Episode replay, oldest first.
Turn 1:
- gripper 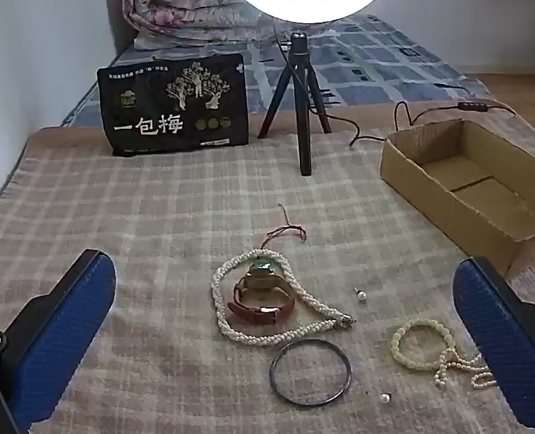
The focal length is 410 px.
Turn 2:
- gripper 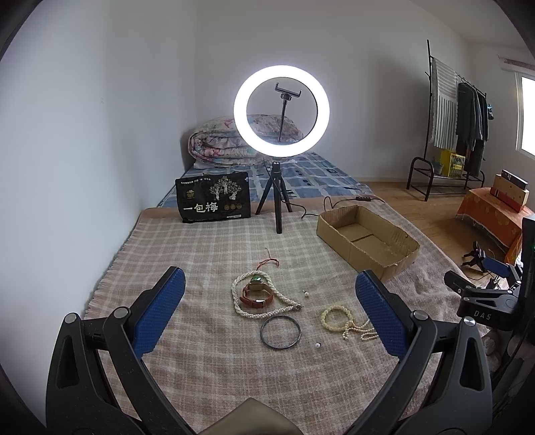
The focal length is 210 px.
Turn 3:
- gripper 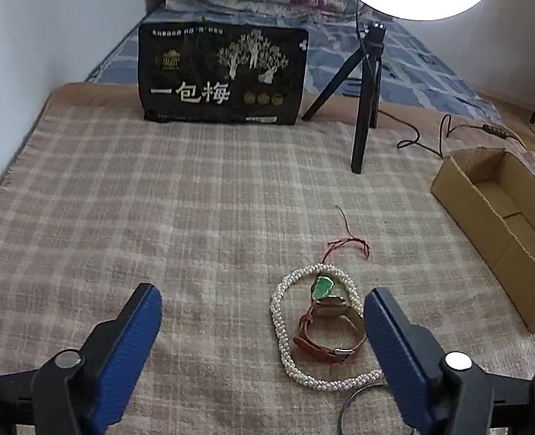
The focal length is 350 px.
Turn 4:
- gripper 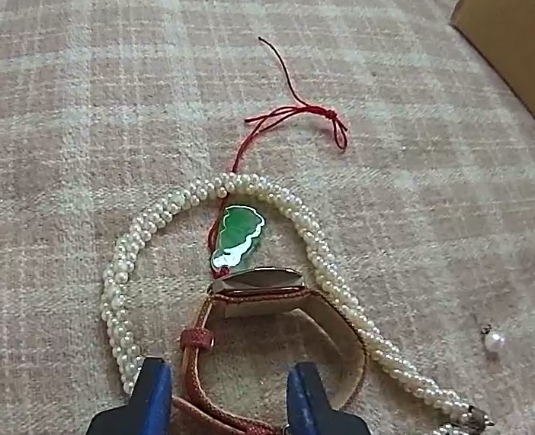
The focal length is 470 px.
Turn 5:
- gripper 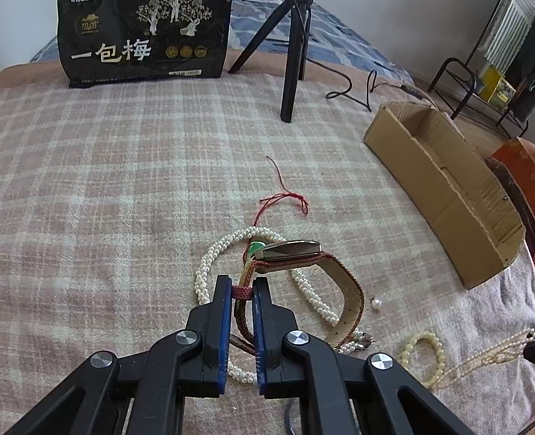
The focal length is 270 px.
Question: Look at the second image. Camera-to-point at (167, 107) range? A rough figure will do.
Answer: 36 in

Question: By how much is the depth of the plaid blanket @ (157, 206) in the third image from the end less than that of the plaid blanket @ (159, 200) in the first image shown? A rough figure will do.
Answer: 7 in

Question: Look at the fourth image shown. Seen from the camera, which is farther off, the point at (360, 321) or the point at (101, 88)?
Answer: The point at (101, 88)

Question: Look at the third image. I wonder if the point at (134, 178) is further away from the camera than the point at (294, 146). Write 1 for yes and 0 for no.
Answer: 0

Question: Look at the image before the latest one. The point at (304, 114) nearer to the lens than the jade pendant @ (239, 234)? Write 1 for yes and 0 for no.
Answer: 0

